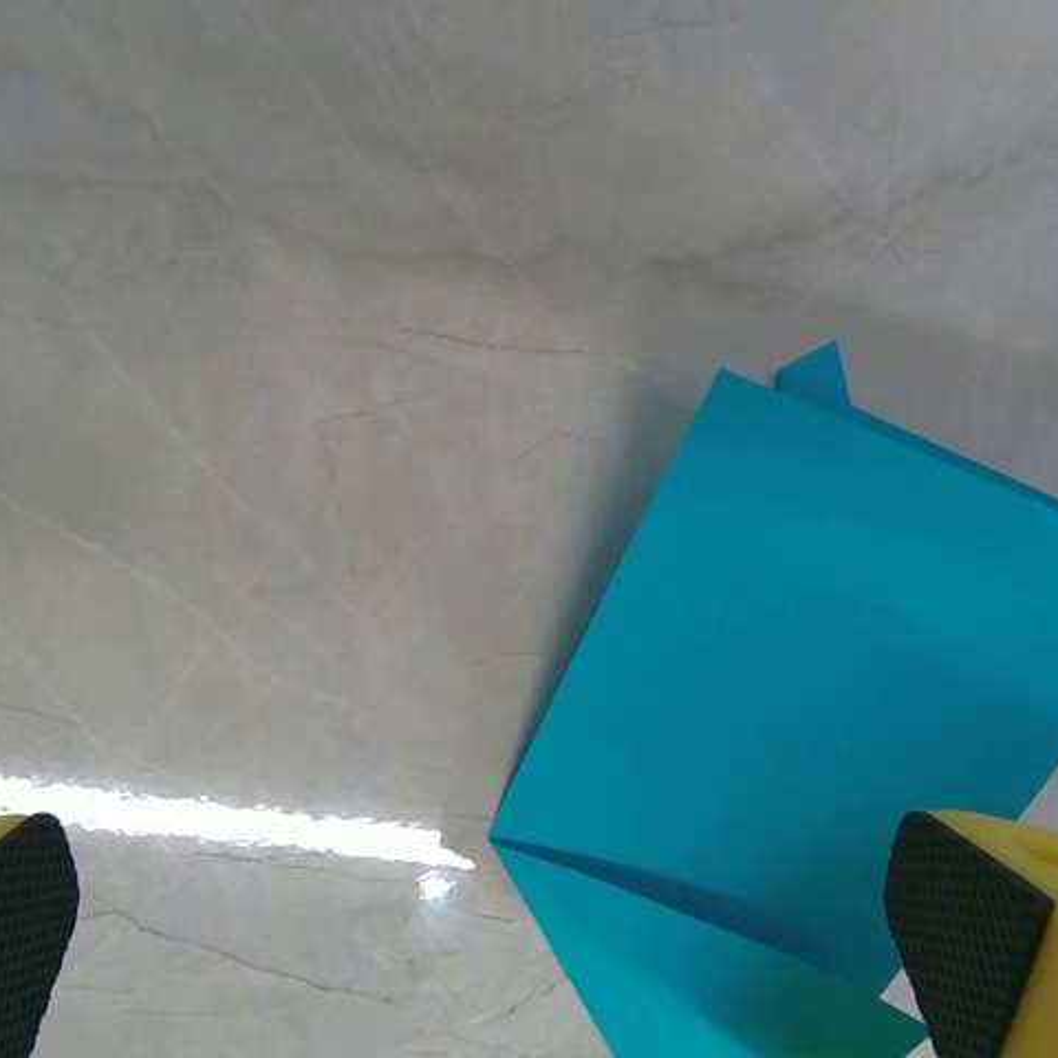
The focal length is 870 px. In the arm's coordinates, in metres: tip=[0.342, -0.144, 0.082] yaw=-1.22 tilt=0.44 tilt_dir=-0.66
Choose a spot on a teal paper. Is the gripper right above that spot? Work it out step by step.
Teal paper: pixel (851, 629)
Spot straight below the gripper: (338, 659)
Gap right in the image ≈ 0.091 m
Gap up in the image ≈ 0.001 m
Image right, in the arm's axes = (cos(yaw), sin(yaw)) = (cos(-1.22), sin(-1.22)) = (0.344, -0.939)
Image up, in the arm's axes = (-sin(yaw), cos(yaw)) = (0.939, 0.344)
Move = gap right × image right + gap up × image up = 0.091 × (0.344, -0.939) + 0.001 × (0.939, 0.344) = (0.032, -0.085) m
New position = tip + move = (0.342, -0.144) + (0.032, -0.085) = (0.374, -0.229) m
Length of the move = √(0.032² + (-0.085)²) = 0.091 m
Lined up (within 0.02 m)? 0.091 ≥ 0.02, so no
